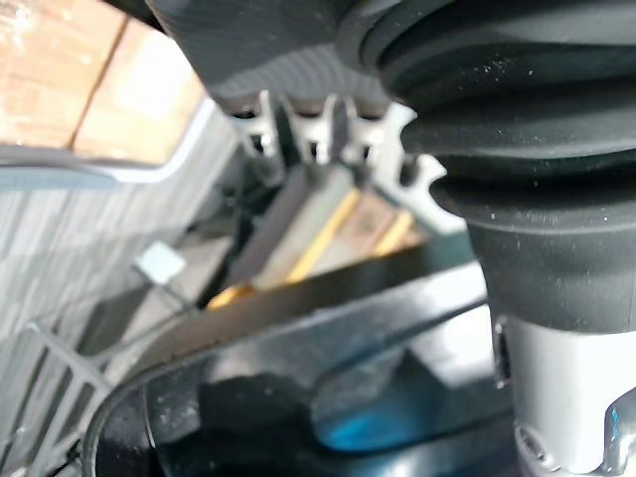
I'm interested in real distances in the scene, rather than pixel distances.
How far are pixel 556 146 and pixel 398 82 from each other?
0.121 feet

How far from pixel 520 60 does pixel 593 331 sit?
5.7 centimetres

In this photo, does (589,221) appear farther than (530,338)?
No

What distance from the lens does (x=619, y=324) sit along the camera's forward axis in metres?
0.064

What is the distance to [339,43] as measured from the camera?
0.236 ft

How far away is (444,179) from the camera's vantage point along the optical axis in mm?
75

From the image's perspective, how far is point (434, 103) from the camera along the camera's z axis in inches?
2.60

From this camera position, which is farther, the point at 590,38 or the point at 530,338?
the point at 530,338

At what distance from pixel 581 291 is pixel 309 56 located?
86mm

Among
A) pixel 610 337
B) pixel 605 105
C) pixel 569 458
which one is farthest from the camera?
pixel 569 458

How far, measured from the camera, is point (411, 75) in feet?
0.218

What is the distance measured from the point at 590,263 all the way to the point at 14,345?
5.572 feet

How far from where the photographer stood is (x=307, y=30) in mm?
76

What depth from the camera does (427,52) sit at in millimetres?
60

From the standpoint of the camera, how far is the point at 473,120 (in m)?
0.056

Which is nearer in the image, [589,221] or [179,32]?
[589,221]

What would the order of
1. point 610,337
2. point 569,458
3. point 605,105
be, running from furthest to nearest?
point 569,458 > point 610,337 > point 605,105

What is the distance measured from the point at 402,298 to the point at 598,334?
113 mm

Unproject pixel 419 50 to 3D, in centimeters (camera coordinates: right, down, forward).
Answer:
(1.8, -3.9, 6.0)

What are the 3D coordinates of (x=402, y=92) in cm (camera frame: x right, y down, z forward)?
(1.8, -3.7, 7.1)

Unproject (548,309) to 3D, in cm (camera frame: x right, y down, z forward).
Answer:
(5.0, 1.4, 6.9)

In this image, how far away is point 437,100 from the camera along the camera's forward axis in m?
0.066
